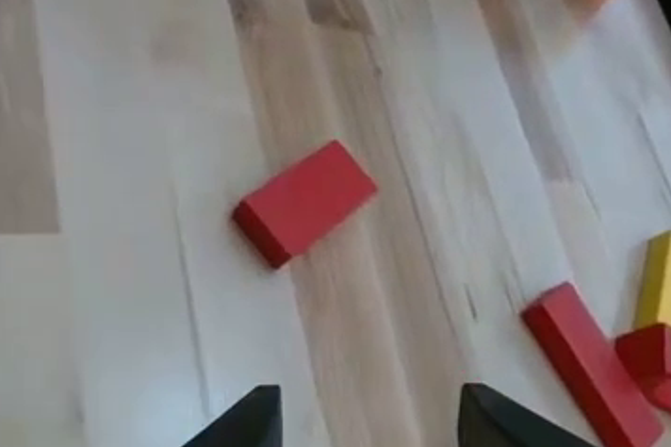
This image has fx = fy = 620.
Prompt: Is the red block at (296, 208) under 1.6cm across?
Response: no

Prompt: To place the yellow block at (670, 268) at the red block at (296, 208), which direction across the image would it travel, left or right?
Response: left

